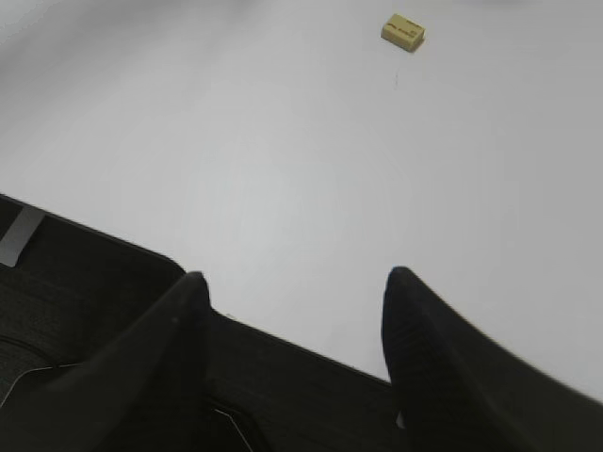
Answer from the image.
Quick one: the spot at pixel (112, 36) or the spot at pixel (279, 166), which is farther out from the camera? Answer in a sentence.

Of the spot at pixel (279, 166) and the spot at pixel (112, 36), the more remote from the camera is the spot at pixel (112, 36).

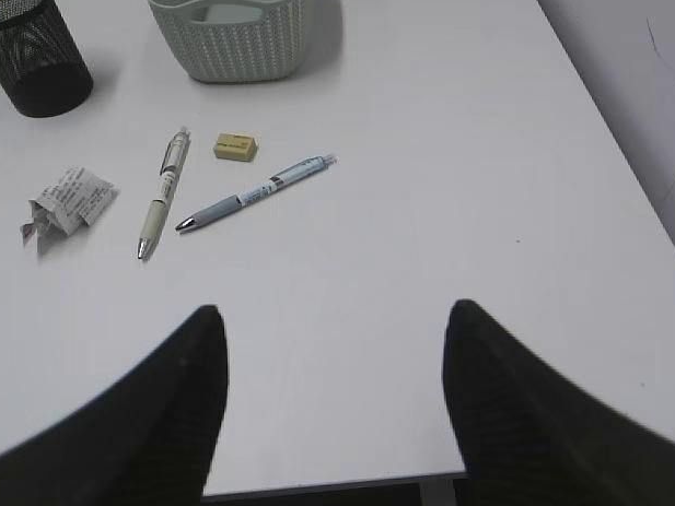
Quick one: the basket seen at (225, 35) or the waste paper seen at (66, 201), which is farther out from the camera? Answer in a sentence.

Of the waste paper seen at (66, 201) and the basket seen at (225, 35), the more remote from the camera is the basket.

